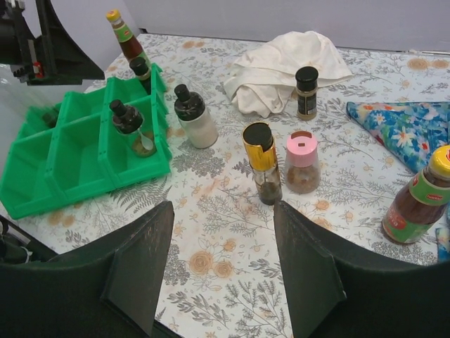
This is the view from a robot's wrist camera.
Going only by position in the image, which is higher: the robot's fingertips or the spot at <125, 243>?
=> the robot's fingertips
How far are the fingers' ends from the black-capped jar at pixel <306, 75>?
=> 42.5 centimetres
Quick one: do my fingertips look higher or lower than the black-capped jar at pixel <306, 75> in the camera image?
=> lower
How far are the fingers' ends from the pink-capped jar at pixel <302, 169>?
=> 31.2 centimetres
